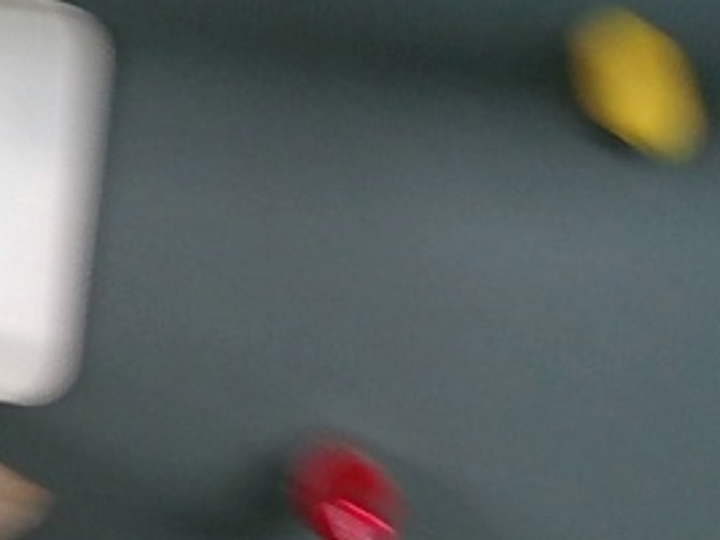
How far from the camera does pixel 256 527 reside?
2.263 ft

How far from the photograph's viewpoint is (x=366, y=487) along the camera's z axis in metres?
0.577

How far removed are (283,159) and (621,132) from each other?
0.219m

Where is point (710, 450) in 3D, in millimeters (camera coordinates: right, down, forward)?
(234, 123, 722)

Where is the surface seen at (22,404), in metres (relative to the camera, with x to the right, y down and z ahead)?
(-0.228, 0.091, 0.675)

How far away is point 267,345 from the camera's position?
689 millimetres

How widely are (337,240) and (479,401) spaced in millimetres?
144

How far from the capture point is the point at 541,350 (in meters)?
0.709

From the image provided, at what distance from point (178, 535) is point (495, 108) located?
0.355 metres

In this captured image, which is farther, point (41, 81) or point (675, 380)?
point (675, 380)

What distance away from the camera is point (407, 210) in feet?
2.292

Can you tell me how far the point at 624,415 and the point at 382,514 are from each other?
0.230 metres

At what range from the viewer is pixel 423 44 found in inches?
27.51

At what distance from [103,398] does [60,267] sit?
93mm

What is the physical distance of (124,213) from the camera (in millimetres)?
679

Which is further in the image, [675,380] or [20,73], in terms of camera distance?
[675,380]

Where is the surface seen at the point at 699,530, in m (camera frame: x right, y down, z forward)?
(0.229, 0.178, 0.722)

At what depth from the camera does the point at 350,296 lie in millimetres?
695

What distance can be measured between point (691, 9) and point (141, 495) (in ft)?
1.591

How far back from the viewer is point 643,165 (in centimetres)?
71.4
